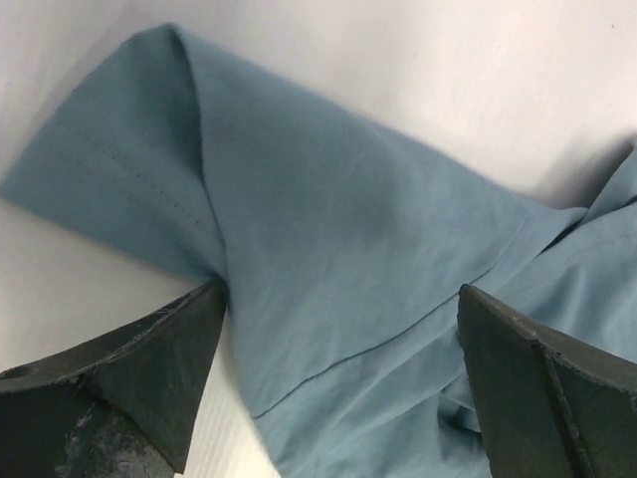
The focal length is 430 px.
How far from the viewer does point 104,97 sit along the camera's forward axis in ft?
0.37

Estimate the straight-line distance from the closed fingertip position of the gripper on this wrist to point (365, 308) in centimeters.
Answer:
3.0

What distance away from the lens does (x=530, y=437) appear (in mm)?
88

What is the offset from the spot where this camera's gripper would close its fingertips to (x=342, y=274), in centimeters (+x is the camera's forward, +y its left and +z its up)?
(1.5, -0.3, 0.5)

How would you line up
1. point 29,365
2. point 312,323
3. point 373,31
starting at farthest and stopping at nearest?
1. point 312,323
2. point 373,31
3. point 29,365

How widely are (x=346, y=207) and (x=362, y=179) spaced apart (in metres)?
0.01

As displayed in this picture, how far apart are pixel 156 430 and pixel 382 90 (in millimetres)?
129

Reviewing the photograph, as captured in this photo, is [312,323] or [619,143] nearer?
[312,323]

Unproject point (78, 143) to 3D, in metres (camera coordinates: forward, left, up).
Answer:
(0.115, 0.062, 0.025)

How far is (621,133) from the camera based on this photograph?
0.26 m

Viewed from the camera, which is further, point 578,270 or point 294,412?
point 578,270

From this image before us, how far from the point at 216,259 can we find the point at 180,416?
0.05m

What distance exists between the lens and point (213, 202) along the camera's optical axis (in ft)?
0.45

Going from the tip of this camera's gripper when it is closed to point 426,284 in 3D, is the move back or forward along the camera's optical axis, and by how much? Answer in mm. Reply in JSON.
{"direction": "forward", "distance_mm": 34}

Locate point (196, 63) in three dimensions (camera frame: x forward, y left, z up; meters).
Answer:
(0.119, 0.033, 0.048)

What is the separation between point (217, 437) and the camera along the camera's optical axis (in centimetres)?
17.7

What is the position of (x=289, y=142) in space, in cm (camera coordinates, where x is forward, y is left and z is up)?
(13.6, 0.9, 3.0)

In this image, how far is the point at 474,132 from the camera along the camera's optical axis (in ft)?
0.62

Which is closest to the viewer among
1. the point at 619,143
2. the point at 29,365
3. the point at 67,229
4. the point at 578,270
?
the point at 29,365

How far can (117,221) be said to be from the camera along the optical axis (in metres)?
0.13

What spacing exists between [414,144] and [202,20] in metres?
0.09

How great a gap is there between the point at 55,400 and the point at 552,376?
8.5 cm

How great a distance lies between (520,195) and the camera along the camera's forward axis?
203mm

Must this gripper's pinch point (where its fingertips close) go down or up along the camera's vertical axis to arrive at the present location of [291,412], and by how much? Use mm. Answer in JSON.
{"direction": "down", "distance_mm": 55}

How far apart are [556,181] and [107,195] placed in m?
0.23

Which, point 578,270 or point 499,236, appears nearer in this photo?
point 499,236

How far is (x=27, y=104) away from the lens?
0.11 meters
